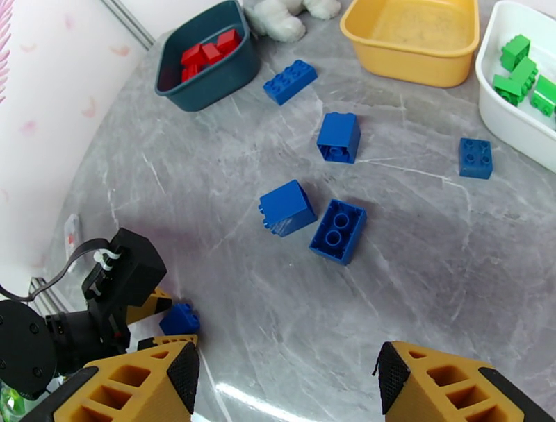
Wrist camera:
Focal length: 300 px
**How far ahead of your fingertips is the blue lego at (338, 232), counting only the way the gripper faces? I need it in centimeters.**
14.9 centimeters or so.

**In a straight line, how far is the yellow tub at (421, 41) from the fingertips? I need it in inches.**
15.5 inches away.

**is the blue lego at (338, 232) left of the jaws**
no

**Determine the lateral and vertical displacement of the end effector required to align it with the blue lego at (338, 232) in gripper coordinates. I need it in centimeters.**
The gripper should go 4.2 centimeters to the right and 3.9 centimeters down.

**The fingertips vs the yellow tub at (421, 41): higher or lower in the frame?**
In the frame, the fingertips appear lower than the yellow tub at (421, 41).

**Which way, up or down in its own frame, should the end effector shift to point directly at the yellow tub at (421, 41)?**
You'd move up.

